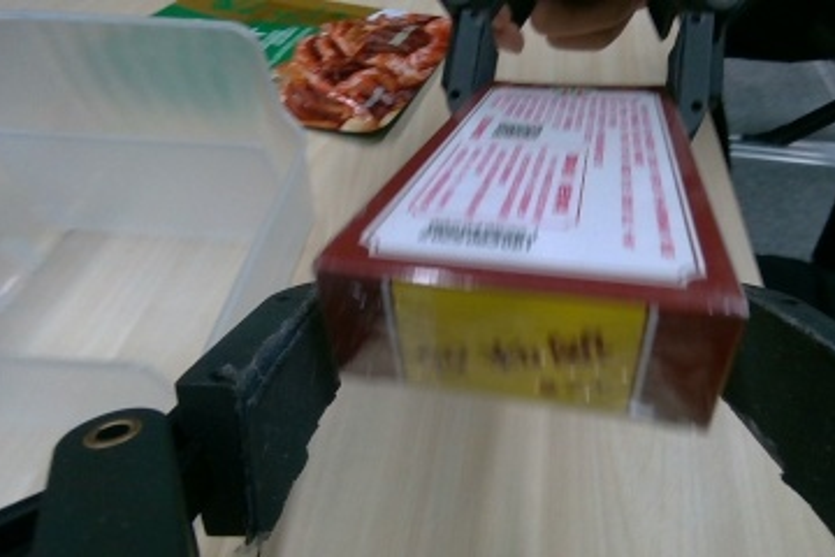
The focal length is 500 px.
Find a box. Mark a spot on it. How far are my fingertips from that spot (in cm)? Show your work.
Where the fingertips would meet: at (528, 307), depth ≈ 11.2 cm
Box: at (525, 277), depth ≈ 8.3 cm
Forward = object depth - fingertip depth = 8.3 - 11.2 = -2.9 cm
Right of the fingertips ≈ -0.3 cm
Down from the fingertips ≈ -0.7 cm
Distance = sqrt(forward^2 + right^2 + down^2) = sqrt((-2.9)^2 + (-0.3)^2 + (-0.7)^2) = 3.0 cm
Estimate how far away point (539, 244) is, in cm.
9.1
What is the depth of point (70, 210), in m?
0.243
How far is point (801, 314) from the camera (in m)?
0.079
